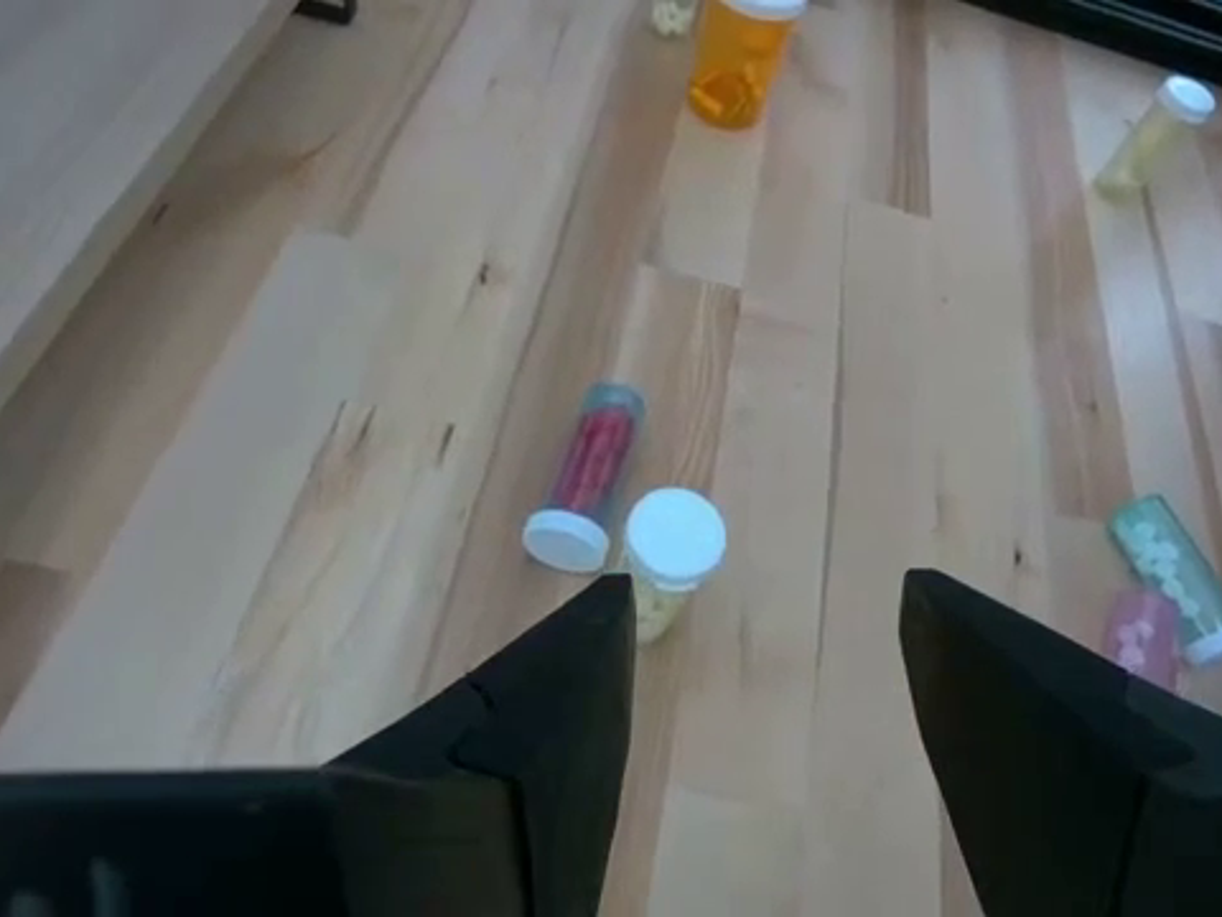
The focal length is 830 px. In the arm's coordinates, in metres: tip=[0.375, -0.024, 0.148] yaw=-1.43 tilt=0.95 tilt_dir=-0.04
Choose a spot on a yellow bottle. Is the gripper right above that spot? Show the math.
Yellow bottle: pixel (739, 42)
Going straight down, the gripper lands at: (600, 823)
Error right in the image: about 0.034 m
Error up in the image: about 0.313 m
Image right, in the arm's axes = (cos(yaw), sin(yaw)) = (cos(-1.43), sin(-1.43)) = (0.140, -0.990)
Image up, in the arm's axes = (-sin(yaw), cos(yaw)) = (0.990, 0.140)
Move = error right * image right + error up * image up = 0.034 * (0.140, -0.990) + 0.313 * (0.990, 0.140) = (0.315, 0.010) m
Goal = tip + move = (0.375, -0.024) + (0.315, 0.010) = (0.690, -0.014) m
Distance to move = sqrt(0.315^2 + 0.010^2) = 0.315 m
Lined up (within 0.02 m)? 0.315 >= 0.02, so no
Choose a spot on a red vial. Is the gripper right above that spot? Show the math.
Red vial: pixel (563, 536)
Going straight down, the gripper lands at: (600, 823)
Error right in the image: about -0.019 m
Error up in the image: about 0.077 m
Image right, in the arm's axes = (cos(yaw), sin(yaw)) = (cos(-1.43), sin(-1.43)) = (0.140, -0.990)
Image up, in the arm's axes = (-sin(yaw), cos(yaw)) = (0.990, 0.140)
Move = error right * image right + error up * image up = -0.019 * (0.140, -0.990) + 0.077 * (0.990, 0.140) = (0.074, 0.030) m
Goal = tip + move = (0.375, -0.024) + (0.074, 0.030) = (0.449, 0.006) m
Distance to move = sqrt(0.074^2 + 0.030^2) = 0.080 m
Lined up (within 0.02 m)? 0.080 >= 0.02, so no
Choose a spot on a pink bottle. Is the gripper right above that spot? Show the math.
Pink bottle: pixel (1139, 635)
Going straight down, the gripper lands at: (600, 823)
Error right in the image: about 0.189 m
Error up in the image: about 0.068 m
Image right, in the arm's axes = (cos(yaw), sin(yaw)) = (cos(-1.43), sin(-1.43)) = (0.140, -0.990)
Image up, in the arm's axes = (-sin(yaw), cos(yaw)) = (0.990, 0.140)
Move = error right * image right + error up * image up = 0.189 * (0.140, -0.990) + 0.068 * (0.990, 0.140) = (0.094, -0.178) m
Goal = tip + move = (0.375, -0.024) + (0.094, -0.178) = (0.469, -0.202) m
Distance to move = sqrt(0.094^2 + (-0.178)^2) = 0.201 m
Lined up (within 0.02 m)? 0.201 >= 0.02, so no
